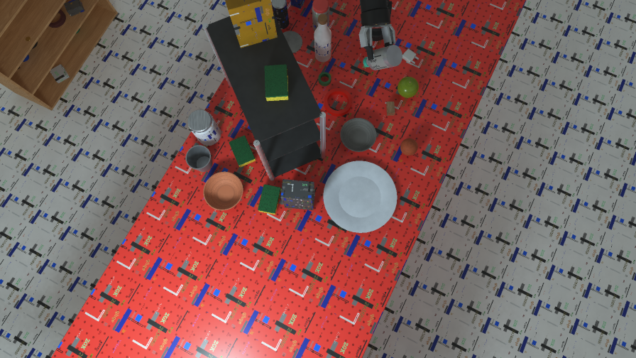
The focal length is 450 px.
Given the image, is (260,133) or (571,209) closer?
(260,133)

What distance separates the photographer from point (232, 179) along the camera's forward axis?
1542 millimetres

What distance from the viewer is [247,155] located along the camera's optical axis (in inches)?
61.21

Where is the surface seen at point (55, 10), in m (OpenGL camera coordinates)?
(-1.329, 0.852, -2.269)

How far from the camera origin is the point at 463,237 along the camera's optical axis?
2.317m

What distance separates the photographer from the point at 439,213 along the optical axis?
2.351 m

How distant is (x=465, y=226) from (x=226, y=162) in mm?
1361

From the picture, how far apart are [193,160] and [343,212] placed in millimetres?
546

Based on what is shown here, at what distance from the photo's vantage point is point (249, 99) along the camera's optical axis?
4.047 feet

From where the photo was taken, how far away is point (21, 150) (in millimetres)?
2473

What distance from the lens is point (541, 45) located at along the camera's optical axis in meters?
2.591

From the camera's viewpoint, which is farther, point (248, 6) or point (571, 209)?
point (571, 209)

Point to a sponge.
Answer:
(242, 151)

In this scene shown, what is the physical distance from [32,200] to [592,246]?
9.651ft

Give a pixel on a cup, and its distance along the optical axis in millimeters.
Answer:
[199, 158], 1579 millimeters

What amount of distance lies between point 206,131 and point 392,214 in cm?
67.6

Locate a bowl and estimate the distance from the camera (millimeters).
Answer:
[223, 190], 1549 millimeters

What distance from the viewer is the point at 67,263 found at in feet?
7.585

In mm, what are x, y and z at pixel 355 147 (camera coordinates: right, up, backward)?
(131, 111, -1578)
